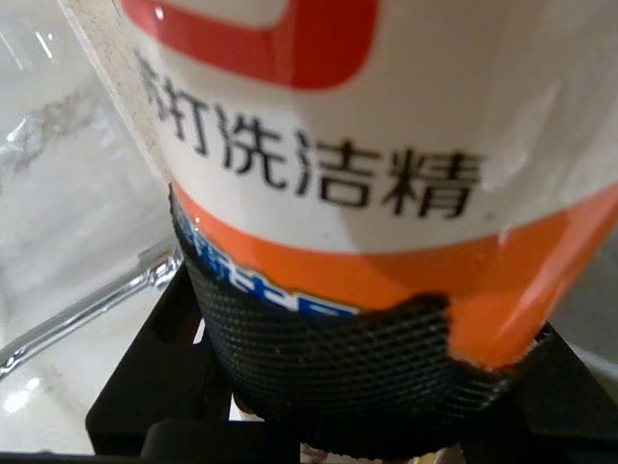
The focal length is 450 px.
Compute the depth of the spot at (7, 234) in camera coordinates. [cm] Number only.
43.1
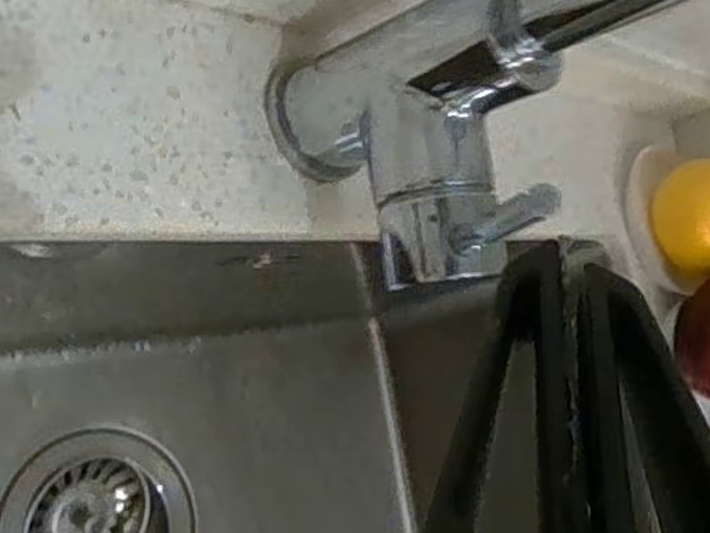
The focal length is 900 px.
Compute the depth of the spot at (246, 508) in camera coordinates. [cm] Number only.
58.7
